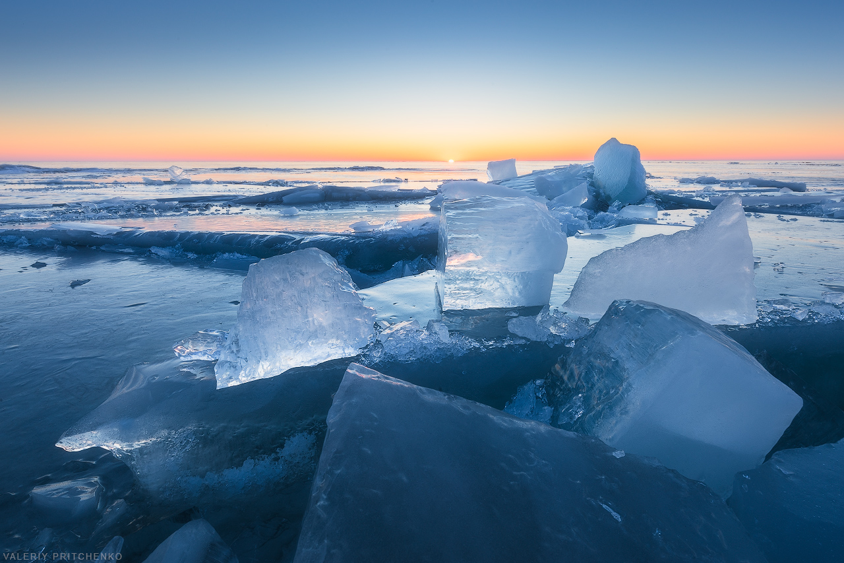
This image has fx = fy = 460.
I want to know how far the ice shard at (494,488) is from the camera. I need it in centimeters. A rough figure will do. 71 centimeters.
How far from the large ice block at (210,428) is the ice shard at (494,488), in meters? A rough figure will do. 0.63 meters.
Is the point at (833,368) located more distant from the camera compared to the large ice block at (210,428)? Yes.
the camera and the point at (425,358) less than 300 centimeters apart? Yes.
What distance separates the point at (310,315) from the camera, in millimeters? 1167 millimeters.
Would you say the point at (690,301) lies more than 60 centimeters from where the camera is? Yes.
